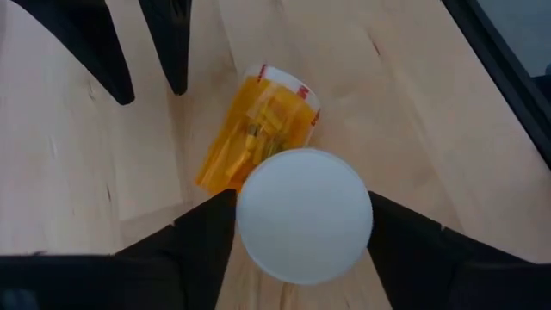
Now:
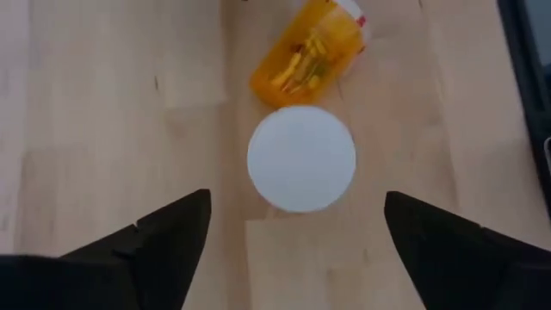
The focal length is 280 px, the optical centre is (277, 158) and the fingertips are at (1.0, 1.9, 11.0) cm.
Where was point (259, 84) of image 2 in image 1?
[211, 180]
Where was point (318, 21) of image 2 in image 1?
[254, 102]
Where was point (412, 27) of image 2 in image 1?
[373, 78]
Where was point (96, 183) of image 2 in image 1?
out of view
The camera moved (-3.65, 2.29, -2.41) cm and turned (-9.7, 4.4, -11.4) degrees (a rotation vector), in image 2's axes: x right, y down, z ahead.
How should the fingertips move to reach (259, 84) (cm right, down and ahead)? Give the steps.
Same point in image 1: (211, 180)
Lens distortion: small
With the camera's turn undone = (211, 180) rotated by (9.7, -4.4, 11.4) degrees = (189, 117)
Parallax in x = 189 − 259 = -70 px
Pixels from centre = 189 − 277 = -88 px
Depth = (focal length × move right − pixels from centre × move ahead) ÷ parallax = (280 × (-3.65) − (-88) × (-2.41)) ÷ (-70) = (-1022 − 212.08) ÷ (-70) = -1234.08 ÷ (-70) = 17.6 cm
Right of the camera = (x − centre x) × depth ÷ focal length = (259 − 277) × 17.6 ÷ 280 = -1.1 cm
Down from the camera = (y − centre y) × depth ÷ focal length = (84 − 158) × 17.6 ÷ 280 = -4.7 cm
Offset = (right, down, depth) − fingertips = (-1.1, -4.7, 17.6) − (1.0, 1.9, 11.0) = (-2.1, -6.6, 6.6) cm
Between the fingers? no
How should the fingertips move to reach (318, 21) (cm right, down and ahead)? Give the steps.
Same point in image 1: (254, 102)
Lens distortion: small
With the camera's turn undone = (254, 102) rotated by (9.7, -4.4, 11.4) degrees = (248, 44)
Parallax in x = 248 − 318 = -70 px
Pixels from centre = 248 − 277 = -29 px
Depth = (focal length × move right − pixels from centre × move ahead) ÷ parallax = (280 × (-3.65) − (-29) × (-2.41)) ÷ (-70) = (-1022 − 69.89) ÷ (-70) = -1091.89 ÷ (-70) = 15.6 cm
Right of the camera = (x − centre x) × depth ÷ focal length = (318 − 277) × 15.6 ÷ 280 = 2.3 cm
Down from the camera = (y − centre y) × depth ÷ focal length = (21 − 158) × 15.6 ÷ 280 = -7.6 cm
Offset = (right, down, depth) − fingertips = (2.3, -7.6, 15.6) − (1.0, 1.9, 11.0) = (1.3, -9.5, 4.6) cm
Between the fingers? no
